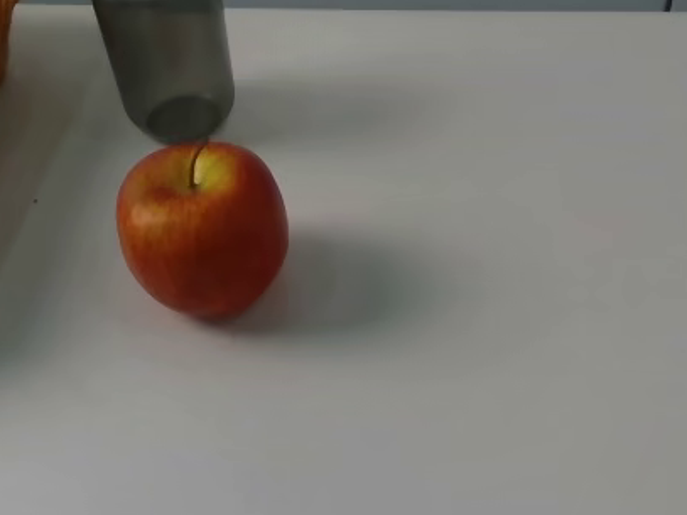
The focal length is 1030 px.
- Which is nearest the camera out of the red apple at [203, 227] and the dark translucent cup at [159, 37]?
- the red apple
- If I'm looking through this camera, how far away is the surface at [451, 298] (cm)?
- around 49.7 centimetres
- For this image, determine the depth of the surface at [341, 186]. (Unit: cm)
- around 55.4 centimetres
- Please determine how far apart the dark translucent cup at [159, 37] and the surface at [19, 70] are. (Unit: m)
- around 0.145 metres
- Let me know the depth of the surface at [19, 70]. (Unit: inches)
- around 25.1 inches
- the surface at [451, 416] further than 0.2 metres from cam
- yes
